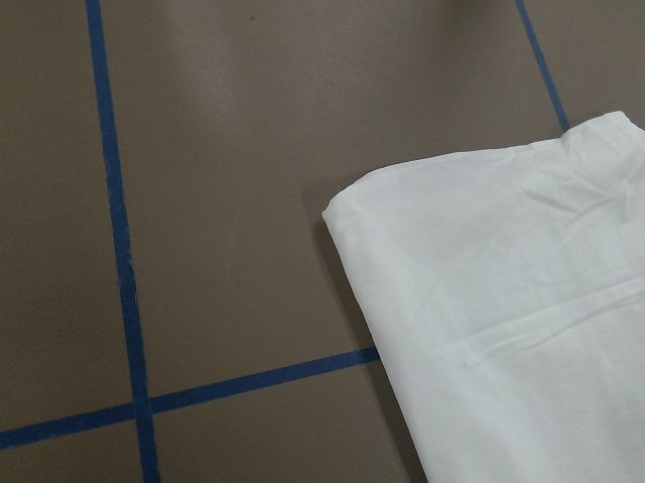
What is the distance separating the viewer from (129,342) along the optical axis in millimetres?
296

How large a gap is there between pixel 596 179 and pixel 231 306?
0.344 m

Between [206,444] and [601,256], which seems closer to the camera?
[206,444]

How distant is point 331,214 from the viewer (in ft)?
1.120

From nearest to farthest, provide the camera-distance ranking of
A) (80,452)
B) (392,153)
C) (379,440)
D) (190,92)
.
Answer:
(80,452) → (379,440) → (190,92) → (392,153)

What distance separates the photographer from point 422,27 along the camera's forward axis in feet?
1.417

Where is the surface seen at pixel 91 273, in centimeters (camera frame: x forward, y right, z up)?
(30.2, -14.9, -1.9)

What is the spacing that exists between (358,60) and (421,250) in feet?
0.567

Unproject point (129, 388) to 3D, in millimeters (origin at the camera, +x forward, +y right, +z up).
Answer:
(289, -119, -89)

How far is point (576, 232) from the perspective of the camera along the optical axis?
0.405 metres

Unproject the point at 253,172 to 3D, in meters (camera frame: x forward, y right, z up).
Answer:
(0.350, -0.052, 0.054)

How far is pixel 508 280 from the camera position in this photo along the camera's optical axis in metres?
0.375

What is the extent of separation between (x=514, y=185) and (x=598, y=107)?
0.489 feet

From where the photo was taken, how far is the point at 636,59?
49.6 cm

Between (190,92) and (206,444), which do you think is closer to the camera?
(206,444)

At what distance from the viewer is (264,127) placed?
0.362 metres

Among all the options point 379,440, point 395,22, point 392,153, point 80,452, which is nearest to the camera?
point 80,452

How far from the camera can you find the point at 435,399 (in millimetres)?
324

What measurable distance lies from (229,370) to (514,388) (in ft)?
0.678

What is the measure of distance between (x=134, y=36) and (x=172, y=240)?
0.542 feet

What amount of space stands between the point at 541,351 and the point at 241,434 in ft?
0.766

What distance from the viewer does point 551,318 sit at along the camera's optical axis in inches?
14.75

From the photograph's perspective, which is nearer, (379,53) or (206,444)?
(206,444)
